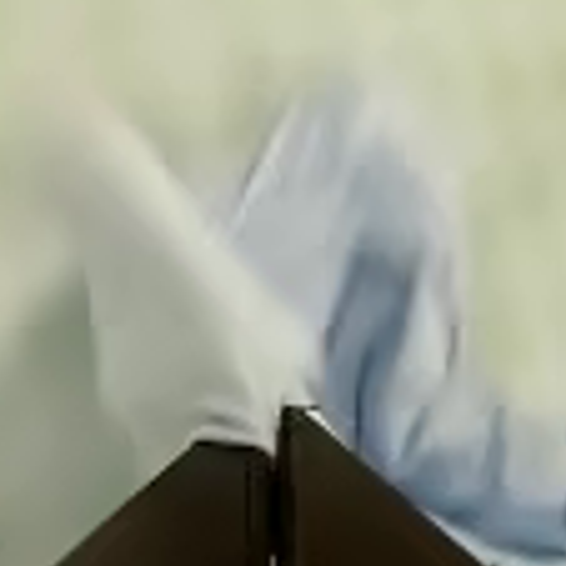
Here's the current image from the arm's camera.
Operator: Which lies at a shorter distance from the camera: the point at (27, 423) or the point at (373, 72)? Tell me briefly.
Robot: The point at (27, 423), it seems.
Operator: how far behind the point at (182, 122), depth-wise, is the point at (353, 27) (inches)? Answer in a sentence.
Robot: I'd say 3in.
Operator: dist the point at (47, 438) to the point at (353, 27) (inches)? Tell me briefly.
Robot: Somewhere around 12in.
